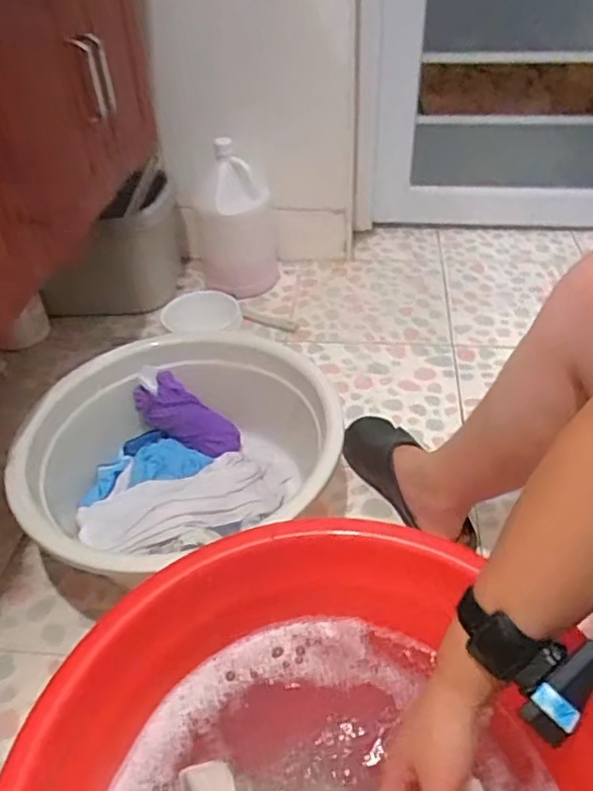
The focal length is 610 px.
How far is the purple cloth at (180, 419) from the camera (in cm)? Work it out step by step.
Opposite edges: (143, 375), (237, 451)
Physical size ≈ 16.5 cm
Size in the image = √((237 - 143)² + (451 - 375)²) = 121 px
Depth = focal length · physical size / size in the image = 610 · 16.5 / 121 = 83.2 cm
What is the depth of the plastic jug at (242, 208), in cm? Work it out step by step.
Opposite edges: (227, 137), (242, 299)
Physical size ≈ 30.3 cm
Size in the image = √((242 - 227)² + (299 - 137)²) = 163 px
Depth = focal length · physical size / size in the image = 610 · 30.3 / 163 = 113.4 cm
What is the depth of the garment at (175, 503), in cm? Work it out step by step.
Opposite edges: (76, 521), (299, 477)
Physical size ≈ 28.7 cm
Size in the image = √((299 - 76)² + (521 - 477)²) = 227 px
Depth = focal length · physical size / size in the image = 610 · 28.7 / 227 = 77.1 cm
